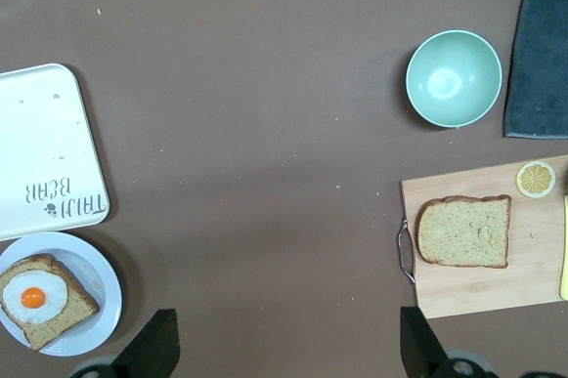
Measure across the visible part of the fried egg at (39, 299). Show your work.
Real size ≈ 8.7 cm
Opposite edges: (16, 275), (55, 315)
Size in the image = sqrt((55 - 16)^2 + (315 - 275)^2) = 56 px
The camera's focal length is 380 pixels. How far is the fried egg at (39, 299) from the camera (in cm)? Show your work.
Distance from the camera = focal length * real size / size in the image = 380 * 8.7 / 56 = 59.0 cm
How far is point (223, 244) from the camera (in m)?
0.63
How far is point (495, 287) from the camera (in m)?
0.61
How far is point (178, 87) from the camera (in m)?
0.60
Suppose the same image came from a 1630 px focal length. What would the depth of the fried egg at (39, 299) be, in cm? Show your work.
Distance from the camera = focal length * real size / size in the image = 1630 * 8.7 / 56 = 253.2 cm
